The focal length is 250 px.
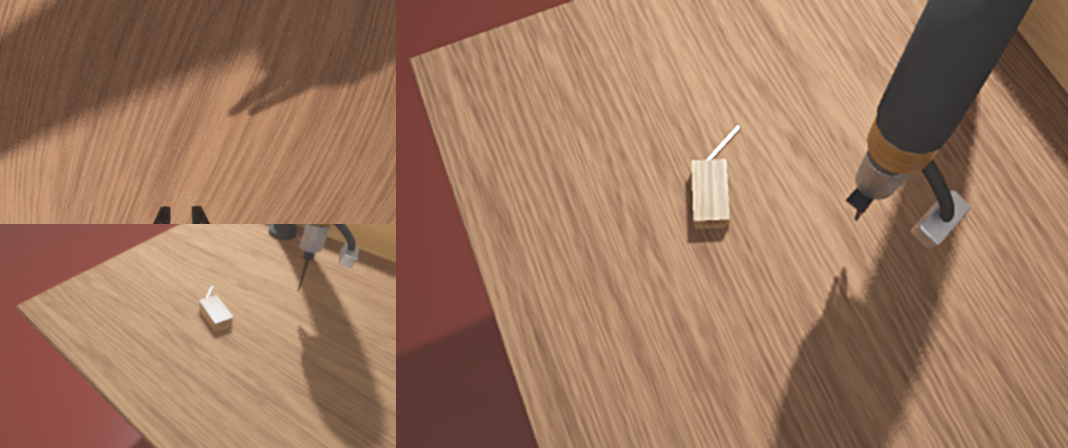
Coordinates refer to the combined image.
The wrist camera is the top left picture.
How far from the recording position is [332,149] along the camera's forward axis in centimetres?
19.2

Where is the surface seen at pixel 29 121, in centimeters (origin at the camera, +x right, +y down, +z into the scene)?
(-12.8, 0.9, 15.7)

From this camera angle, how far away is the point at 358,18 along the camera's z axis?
16.6 centimetres

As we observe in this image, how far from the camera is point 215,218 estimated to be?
195mm

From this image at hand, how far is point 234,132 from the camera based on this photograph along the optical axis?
0.580 ft

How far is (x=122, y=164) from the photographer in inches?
6.84

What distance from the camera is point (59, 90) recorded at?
0.508 feet

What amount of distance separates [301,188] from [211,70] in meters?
0.130

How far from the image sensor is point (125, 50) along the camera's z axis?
0.154 m

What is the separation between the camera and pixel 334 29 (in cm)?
16.6

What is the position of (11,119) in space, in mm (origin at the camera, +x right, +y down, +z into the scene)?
(-146, 8, 155)

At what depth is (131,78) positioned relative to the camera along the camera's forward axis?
0.159 metres

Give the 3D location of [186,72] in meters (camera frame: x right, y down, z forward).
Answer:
(-0.008, -0.027, 0.162)
